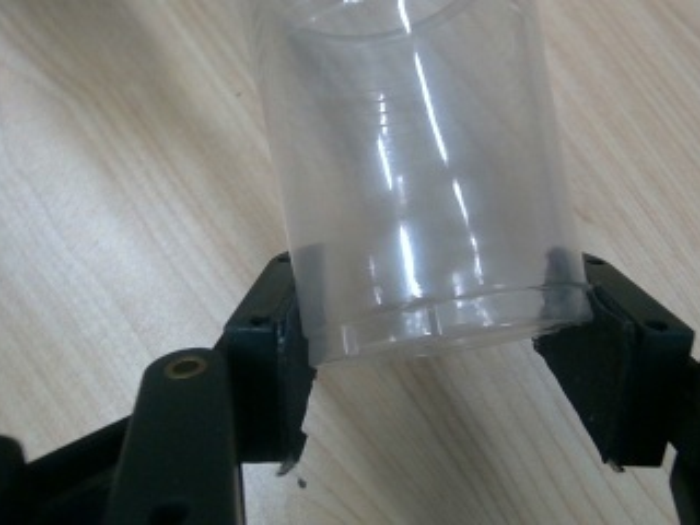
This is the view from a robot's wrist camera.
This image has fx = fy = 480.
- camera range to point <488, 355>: 0.149 m
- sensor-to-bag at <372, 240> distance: Not found
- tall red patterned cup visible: No
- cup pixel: <416, 184>
